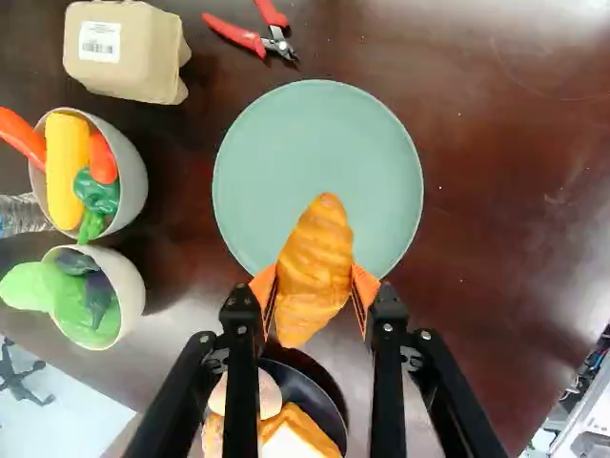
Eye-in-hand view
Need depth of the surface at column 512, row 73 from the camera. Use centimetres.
22.2 centimetres
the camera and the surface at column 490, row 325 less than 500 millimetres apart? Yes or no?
Yes
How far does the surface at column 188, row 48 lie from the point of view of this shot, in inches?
10.9 inches
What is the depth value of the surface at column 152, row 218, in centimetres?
34.6 centimetres
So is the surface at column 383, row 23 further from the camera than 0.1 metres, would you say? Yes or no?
Yes
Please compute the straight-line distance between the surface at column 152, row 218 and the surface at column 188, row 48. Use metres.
0.235 metres
